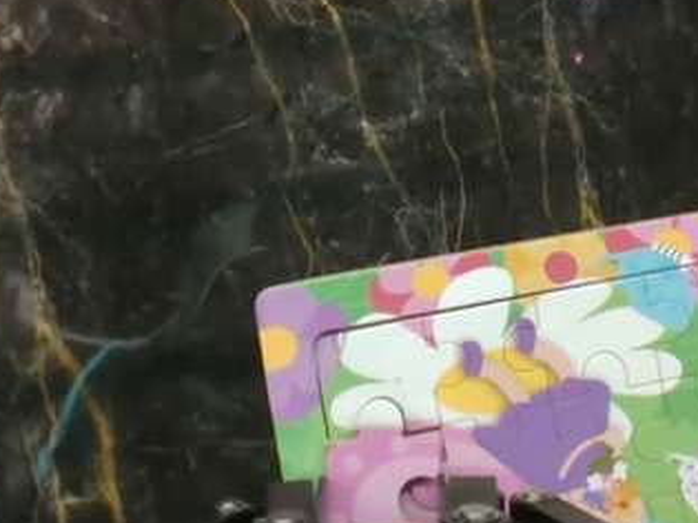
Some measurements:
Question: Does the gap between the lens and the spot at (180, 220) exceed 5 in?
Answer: yep

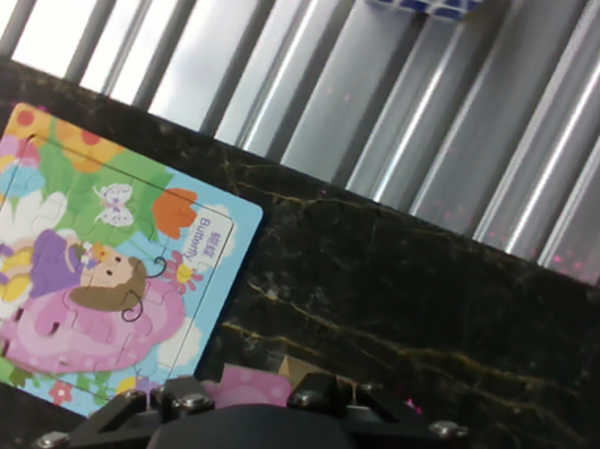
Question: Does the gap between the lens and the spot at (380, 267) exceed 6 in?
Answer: yep

